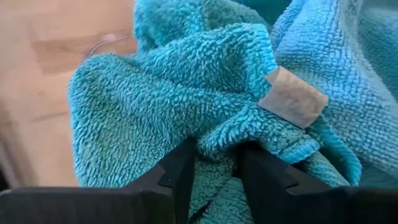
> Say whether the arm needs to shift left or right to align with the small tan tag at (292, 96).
right
